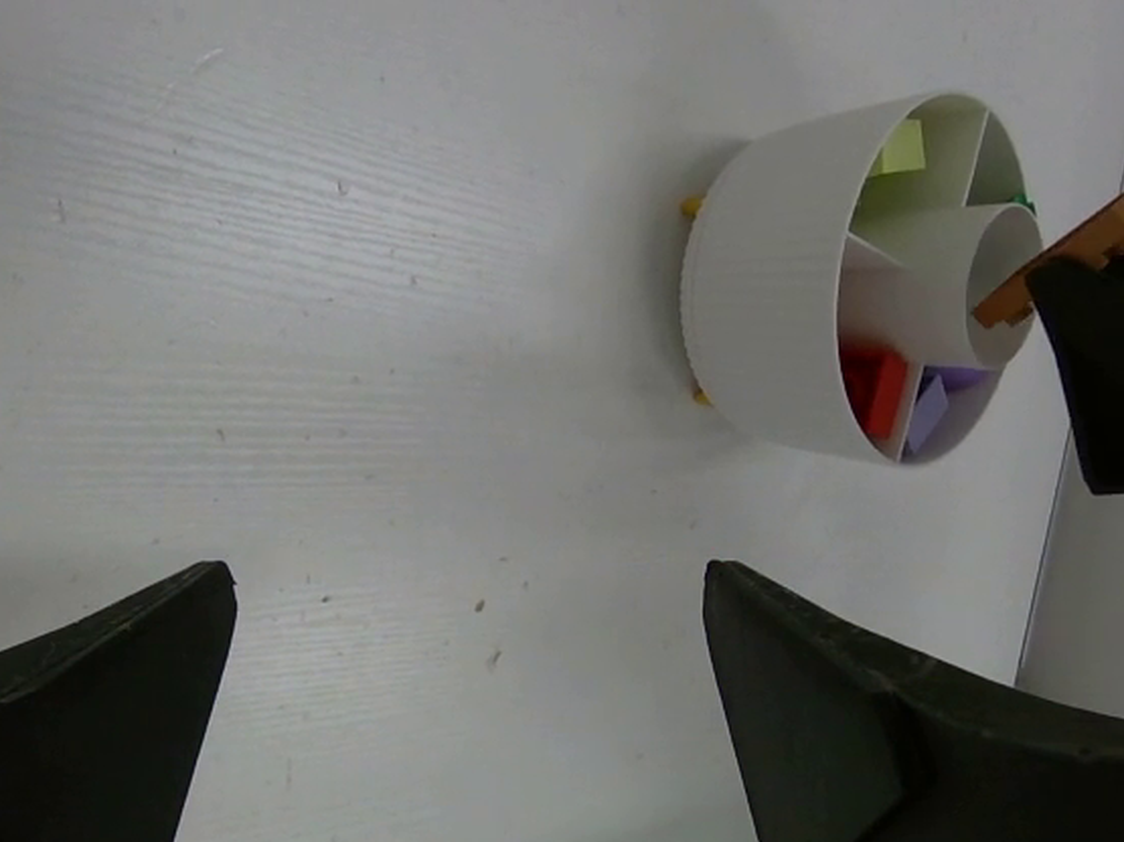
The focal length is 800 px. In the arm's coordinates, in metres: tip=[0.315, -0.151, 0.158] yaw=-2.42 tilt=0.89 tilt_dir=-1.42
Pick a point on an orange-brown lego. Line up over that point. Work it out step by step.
Orange-brown lego: at (1106, 233)
Going straight down, the gripper lands at: (238, 479)
Gap right in the picture ≈ 0.228 m
Gap up in the picture ≈ 0.078 m
Picture right, in the arm's axes = (cos(yaw), sin(yaw)) = (cos(-2.42), sin(-2.42)) = (-0.751, -0.661)
Picture up, in the arm's axes = (-sin(yaw), cos(yaw)) = (0.661, -0.751)
Move = gap right × picture right + gap up × picture up = 0.228 × (-0.751, -0.661) + 0.078 × (0.661, -0.751) = (-0.120, -0.209) m
Goal = tip + move = (0.315, -0.151) + (-0.120, -0.209) = (0.195, -0.360) m
Distance to move = √((-0.120)² + (-0.209)²) = 0.241 m
Lined up to begin with (within 0.02 m)? 0.241 ≥ 0.02, so no
